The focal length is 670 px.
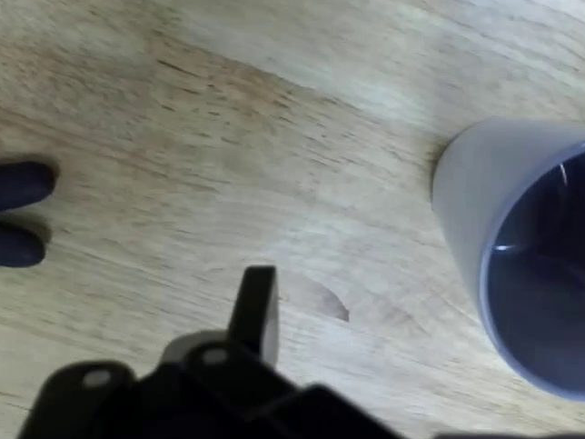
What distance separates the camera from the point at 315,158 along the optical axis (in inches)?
12.38

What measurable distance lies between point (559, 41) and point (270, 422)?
263 millimetres

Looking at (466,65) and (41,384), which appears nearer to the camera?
(466,65)

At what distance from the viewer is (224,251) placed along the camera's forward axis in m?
0.328

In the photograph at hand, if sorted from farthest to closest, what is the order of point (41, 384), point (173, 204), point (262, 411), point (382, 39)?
point (41, 384) > point (173, 204) > point (382, 39) > point (262, 411)

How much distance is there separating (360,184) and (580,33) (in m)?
0.122

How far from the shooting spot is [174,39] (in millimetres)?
304

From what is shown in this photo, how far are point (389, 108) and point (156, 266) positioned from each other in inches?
5.35

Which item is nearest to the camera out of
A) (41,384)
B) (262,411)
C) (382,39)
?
(262,411)

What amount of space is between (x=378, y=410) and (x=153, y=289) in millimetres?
131

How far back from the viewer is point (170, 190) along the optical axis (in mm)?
321

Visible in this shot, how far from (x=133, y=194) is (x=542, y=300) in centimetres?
19.1

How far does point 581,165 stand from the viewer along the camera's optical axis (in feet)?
0.946

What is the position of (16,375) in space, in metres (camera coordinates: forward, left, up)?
(0.349, 0.139, -0.079)

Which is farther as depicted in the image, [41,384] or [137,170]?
[41,384]

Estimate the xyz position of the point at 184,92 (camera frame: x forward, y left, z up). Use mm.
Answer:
(309, 49, 59)

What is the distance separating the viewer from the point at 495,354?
336mm

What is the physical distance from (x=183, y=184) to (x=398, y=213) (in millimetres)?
104

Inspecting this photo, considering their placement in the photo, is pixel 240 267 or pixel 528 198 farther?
pixel 240 267

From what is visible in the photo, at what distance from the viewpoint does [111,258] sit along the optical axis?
0.331 metres

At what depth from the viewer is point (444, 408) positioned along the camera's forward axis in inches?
13.58

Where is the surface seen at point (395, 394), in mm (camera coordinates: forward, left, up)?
(344, -54, -91)

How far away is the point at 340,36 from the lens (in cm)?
30.0
